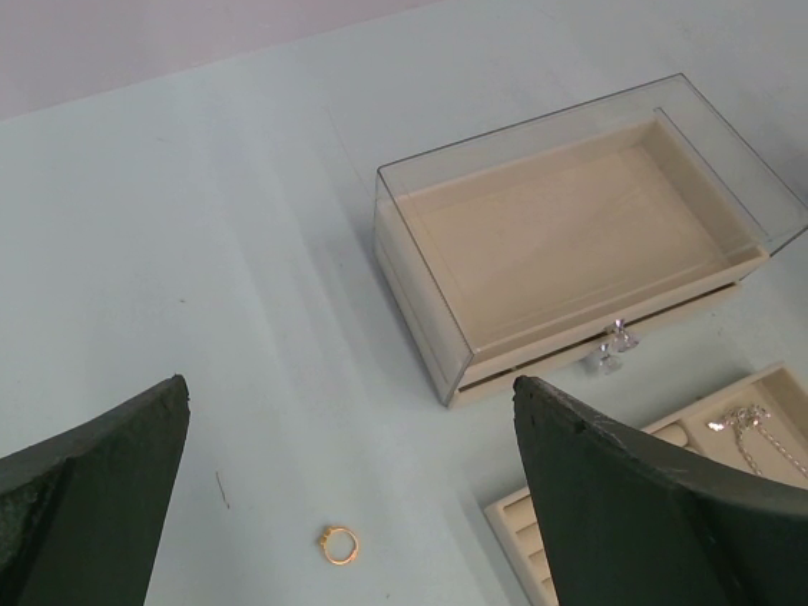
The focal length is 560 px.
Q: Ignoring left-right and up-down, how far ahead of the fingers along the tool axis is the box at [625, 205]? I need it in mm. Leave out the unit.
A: 247
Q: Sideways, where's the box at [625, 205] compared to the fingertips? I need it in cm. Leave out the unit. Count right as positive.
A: 20.3
